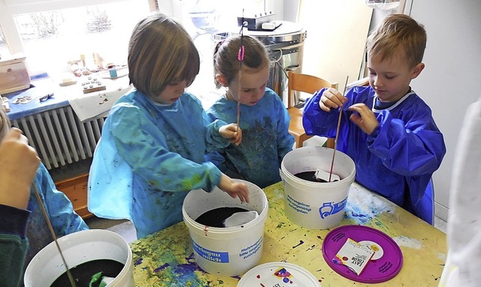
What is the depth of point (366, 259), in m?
0.831
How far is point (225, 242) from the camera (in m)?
0.757
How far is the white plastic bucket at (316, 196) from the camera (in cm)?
89.9
